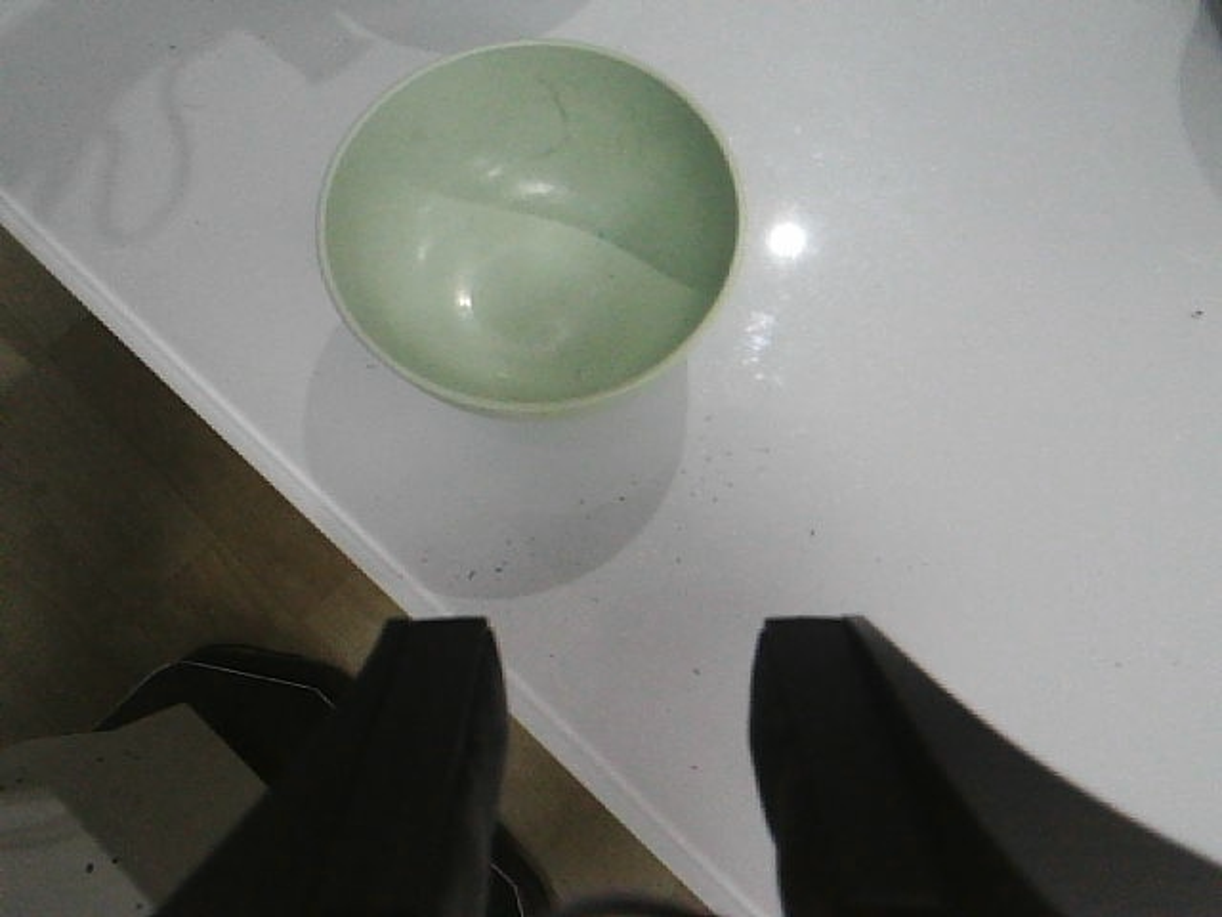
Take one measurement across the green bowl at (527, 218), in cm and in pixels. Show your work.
Real size ~ 12.9 cm
Edge pixels: (319, 227), (737, 227)
Size in the image = 737 - 319 = 418 px
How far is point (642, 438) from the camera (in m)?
0.334
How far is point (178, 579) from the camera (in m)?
1.013
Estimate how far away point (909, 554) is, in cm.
32.1
